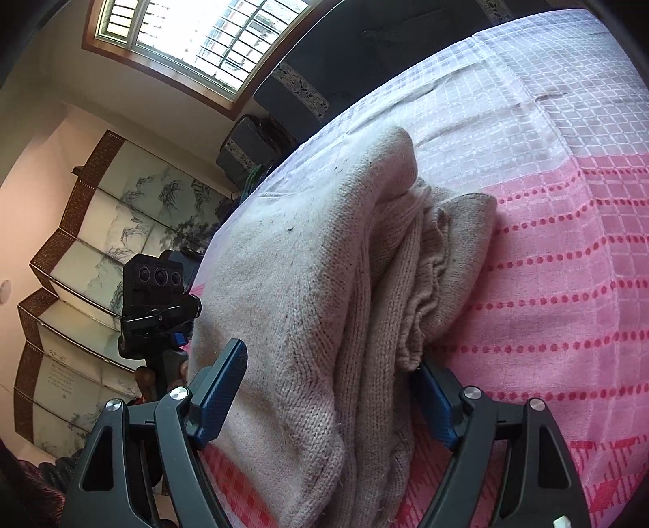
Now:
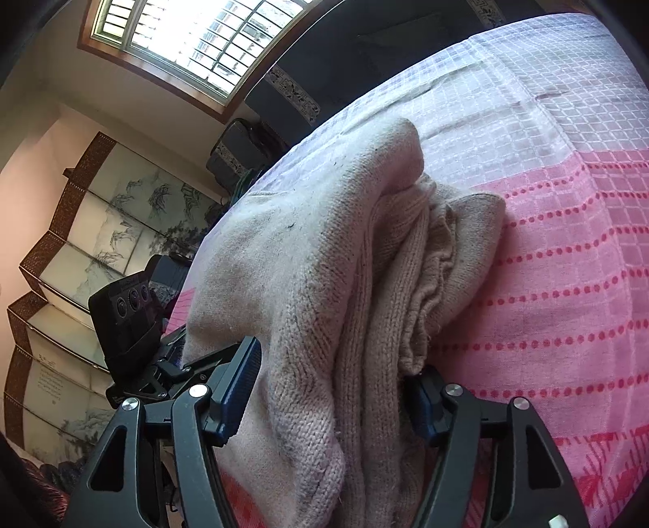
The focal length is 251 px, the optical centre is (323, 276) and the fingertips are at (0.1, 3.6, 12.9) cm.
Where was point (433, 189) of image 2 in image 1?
[427, 194]
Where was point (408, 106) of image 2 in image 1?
[411, 106]
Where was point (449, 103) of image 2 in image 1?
[450, 104]
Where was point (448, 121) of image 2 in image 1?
[449, 123]
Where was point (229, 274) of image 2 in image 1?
[235, 272]
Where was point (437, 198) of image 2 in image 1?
[433, 200]
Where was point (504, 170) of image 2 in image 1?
[501, 175]
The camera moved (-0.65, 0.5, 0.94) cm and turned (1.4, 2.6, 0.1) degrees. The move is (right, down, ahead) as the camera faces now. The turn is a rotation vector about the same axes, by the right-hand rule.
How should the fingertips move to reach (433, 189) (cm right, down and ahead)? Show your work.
In image 1: (427, 194)
Lens distortion: large, but it mostly cancels out here
With the camera's turn undone = (427, 194) rotated by (-1.4, -2.6, -0.1) degrees = (413, 202)
Shift in x = 413 - 433 = -20 px
Pixels from centre = 413 - 323 = 90 px
Depth = (focal length × move right - pixels from centre × move ahead) / shift = (251 × (-0.65) - 90 × 0.94) / (-20) = (-163.15 - 84.6) / (-20) = -247.75 / (-20) = 12.4 cm
Right of the camera ≈ 6.1 cm
Down from the camera ≈ -4.8 cm
Offset = (right, down, depth) - fingertips = (6.1, -4.8, 12.4) - (0.1, 3.6, 12.9) = (6.0, -8.4, -0.5) cm
Is that point where the fingertips would close? no
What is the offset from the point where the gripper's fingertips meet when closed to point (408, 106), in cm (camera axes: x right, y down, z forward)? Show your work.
In image 1: (411, 106)
Lens distortion: large, but it mostly cancels out here
With the camera's turn undone = (411, 106) rotated by (-1.4, -2.6, -0.1) degrees = (397, 117)
Shift in x = 397 - 408 = -11 px
Pixels from centre = 397 - 323 = 74 px
Depth = (focal length × move right - pixels from centre × move ahead) / shift = (251 × (-0.65) - 74 × 0.94) / (-11) = (-163.15 - 69.56) / (-11) = -232.71 / (-11) = 21.2 cm
Right of the camera ≈ 9.1 cm
Down from the camera ≈ -18.2 cm
Offset = (right, down, depth) - fingertips = (9.1, -18.2, 21.2) - (0.1, 3.6, 12.9) = (9.0, -21.8, 8.3) cm
Is that point where the fingertips would close? no
